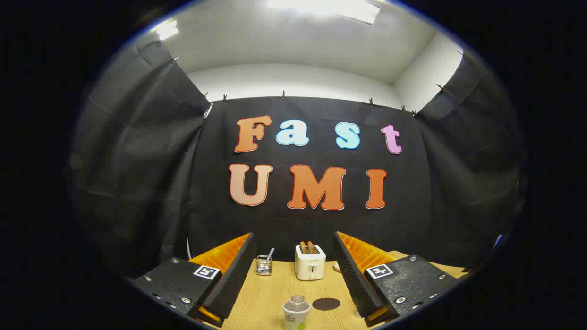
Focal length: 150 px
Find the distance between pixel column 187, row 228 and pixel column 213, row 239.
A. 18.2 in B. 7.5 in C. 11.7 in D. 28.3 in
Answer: B.
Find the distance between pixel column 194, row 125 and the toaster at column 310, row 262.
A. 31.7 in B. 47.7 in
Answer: B.
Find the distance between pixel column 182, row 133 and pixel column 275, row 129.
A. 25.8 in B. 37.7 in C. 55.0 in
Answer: A.
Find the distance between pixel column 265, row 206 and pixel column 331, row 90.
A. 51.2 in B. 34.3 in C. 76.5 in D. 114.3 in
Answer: C.
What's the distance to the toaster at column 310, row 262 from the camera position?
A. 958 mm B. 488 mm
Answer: B.
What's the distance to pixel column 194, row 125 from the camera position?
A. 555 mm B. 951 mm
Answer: B.
